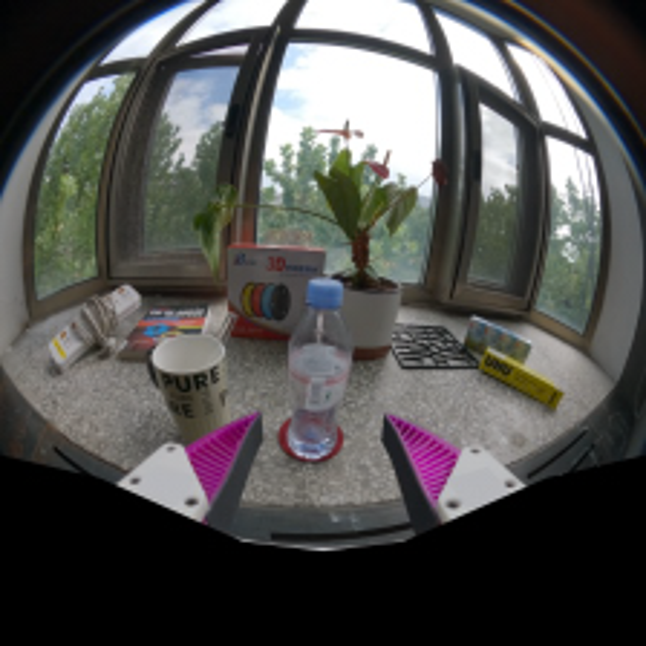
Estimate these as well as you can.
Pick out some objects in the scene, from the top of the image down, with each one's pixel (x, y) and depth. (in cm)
potted plant: [359, 197], 40.3 cm
3D filament box: [266, 284], 52.5 cm
book: [171, 321], 54.9 cm
small blue box: [480, 335], 59.6 cm
clear plastic water bottle: [321, 344], 22.1 cm
black plastic lattice: [413, 347], 60.4 cm
yellow glue box: [494, 364], 48.8 cm
white mug: [191, 373], 22.3 cm
red round coaster: [284, 431], 32.6 cm

